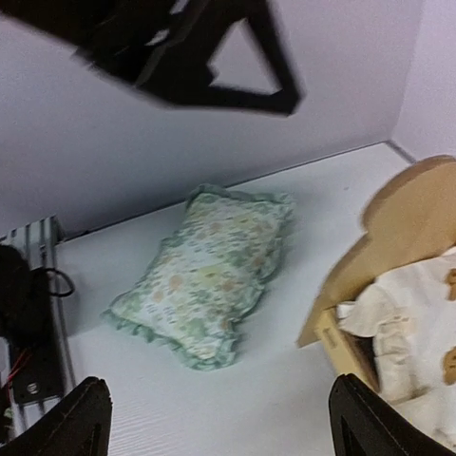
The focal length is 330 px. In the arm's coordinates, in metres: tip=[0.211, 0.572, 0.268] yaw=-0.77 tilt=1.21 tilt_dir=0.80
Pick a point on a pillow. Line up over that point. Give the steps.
Pillow: pixel (209, 271)
Where the gripper would land: (225, 451)
Gap right in the picture ~ -0.014 m
Gap up in the picture ~ 0.190 m
Picture right, in the arm's axes = (cos(yaw), sin(yaw)) = (cos(-0.77), sin(-0.77)) = (0.718, -0.696)
Picture up, in the arm's axes = (-sin(yaw), cos(yaw)) = (0.696, 0.718)
Move = gap right * picture right + gap up * picture up = -0.014 * (0.718, -0.696) + 0.190 * (0.696, 0.718) = (0.122, 0.146) m
New position = tip + move = (0.211, 0.572) + (0.122, 0.146) = (0.333, 0.718) m
Length of the move = sqrt(0.122**2 + 0.146**2) = 0.190 m
Lined up to begin with (within 0.02 m)? 0.190 >= 0.02, so no
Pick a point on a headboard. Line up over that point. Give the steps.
Headboard: pixel (442, 199)
Where the gripper would land: (225, 451)
Gap right in the picture ~ 0.182 m
Gap up in the picture ~ 0.143 m
Picture right, in the arm's axes = (cos(yaw), sin(yaw)) = (cos(-0.77), sin(-0.77)) = (0.718, -0.696)
Picture up, in the arm's axes = (-sin(yaw), cos(yaw)) = (0.696, 0.718)
Move = gap right * picture right + gap up * picture up = 0.182 * (0.718, -0.696) + 0.143 * (0.696, 0.718) = (0.230, -0.024) m
New position = tip + move = (0.211, 0.572) + (0.230, -0.024) = (0.441, 0.548) m
Length of the move = sqrt(0.230**2 + (-0.024)**2) = 0.231 m
Lined up to begin with (within 0.02 m)? 0.231 >= 0.02, so no
